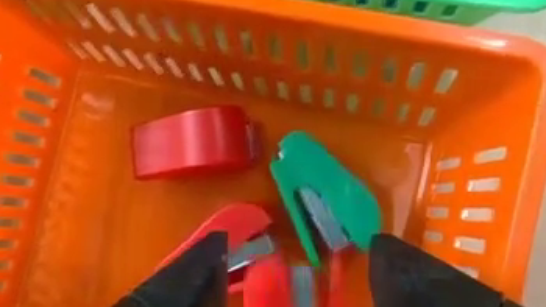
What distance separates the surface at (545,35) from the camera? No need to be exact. 16 cm.
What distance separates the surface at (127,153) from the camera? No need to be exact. 17 cm.
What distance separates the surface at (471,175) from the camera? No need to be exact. 12 cm.
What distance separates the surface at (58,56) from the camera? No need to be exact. 16 cm.
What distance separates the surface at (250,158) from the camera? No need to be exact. 15 cm.
